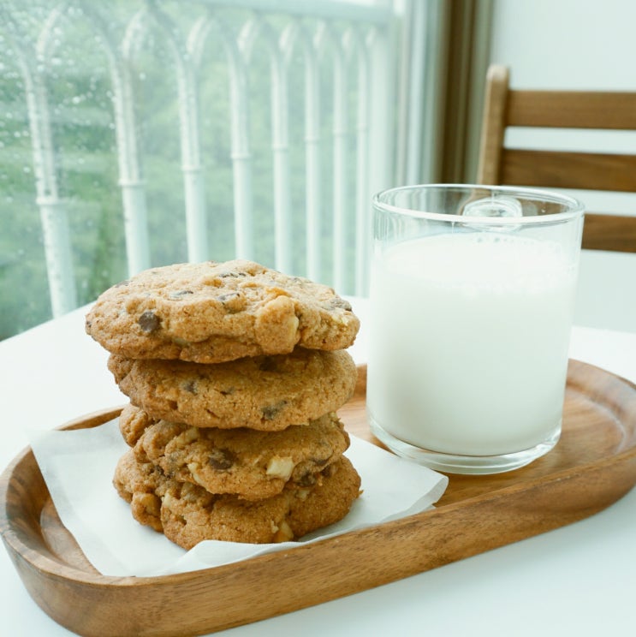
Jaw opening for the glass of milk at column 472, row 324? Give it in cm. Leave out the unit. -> 7.1
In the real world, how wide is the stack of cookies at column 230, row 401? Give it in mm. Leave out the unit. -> 91
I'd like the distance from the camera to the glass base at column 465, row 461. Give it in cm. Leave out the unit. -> 40.0
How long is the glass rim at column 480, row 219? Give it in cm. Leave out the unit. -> 7.6
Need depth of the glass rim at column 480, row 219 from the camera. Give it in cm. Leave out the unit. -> 36.9
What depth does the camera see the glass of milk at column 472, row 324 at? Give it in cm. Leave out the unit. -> 38.2
